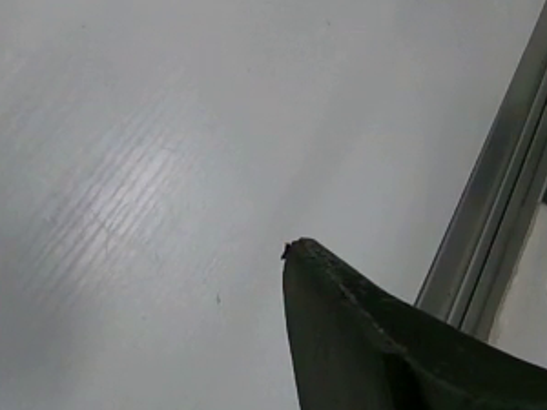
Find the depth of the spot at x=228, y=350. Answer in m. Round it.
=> 0.30 meters
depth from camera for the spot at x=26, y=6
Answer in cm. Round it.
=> 24 centimeters
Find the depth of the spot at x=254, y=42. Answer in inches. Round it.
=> 12 inches
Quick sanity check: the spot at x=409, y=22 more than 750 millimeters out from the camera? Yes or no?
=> no
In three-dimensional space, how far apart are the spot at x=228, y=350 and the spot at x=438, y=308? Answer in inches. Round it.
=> 6 inches
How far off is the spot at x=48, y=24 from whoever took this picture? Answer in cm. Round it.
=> 24 centimeters
